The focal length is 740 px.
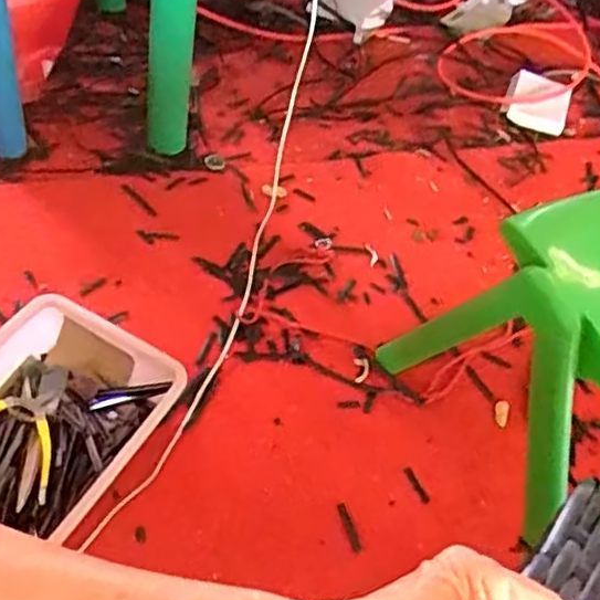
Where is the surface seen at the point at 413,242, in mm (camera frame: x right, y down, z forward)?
(179, -90, 1167)

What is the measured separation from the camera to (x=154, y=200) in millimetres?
1086

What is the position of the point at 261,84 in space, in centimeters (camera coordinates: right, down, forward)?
(-6.9, -38.5, 132.5)

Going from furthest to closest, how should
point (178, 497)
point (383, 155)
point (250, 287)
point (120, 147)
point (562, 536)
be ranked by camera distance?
point (383, 155)
point (120, 147)
point (250, 287)
point (178, 497)
point (562, 536)

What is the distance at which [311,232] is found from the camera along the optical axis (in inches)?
44.11

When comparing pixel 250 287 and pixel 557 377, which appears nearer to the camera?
pixel 557 377

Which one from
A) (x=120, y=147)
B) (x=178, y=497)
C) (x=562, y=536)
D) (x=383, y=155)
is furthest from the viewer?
(x=383, y=155)

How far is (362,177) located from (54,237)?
0.516m

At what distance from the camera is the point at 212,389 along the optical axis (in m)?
0.911

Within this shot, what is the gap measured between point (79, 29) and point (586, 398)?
3.174 feet

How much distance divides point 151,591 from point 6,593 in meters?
0.054

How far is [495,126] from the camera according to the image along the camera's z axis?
1378 millimetres

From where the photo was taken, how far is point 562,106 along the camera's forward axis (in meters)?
1.440

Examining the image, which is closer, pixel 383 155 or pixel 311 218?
pixel 311 218

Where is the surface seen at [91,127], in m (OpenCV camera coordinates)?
(-0.317, -0.261, 1.115)

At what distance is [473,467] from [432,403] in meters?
0.098

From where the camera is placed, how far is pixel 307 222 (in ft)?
3.710

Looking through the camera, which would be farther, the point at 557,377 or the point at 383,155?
the point at 383,155

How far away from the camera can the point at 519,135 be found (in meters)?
1.386

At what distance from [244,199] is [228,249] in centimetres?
10.3

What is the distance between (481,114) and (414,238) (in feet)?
1.400

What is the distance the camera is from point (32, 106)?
4.043 feet

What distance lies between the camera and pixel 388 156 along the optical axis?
4.231 feet
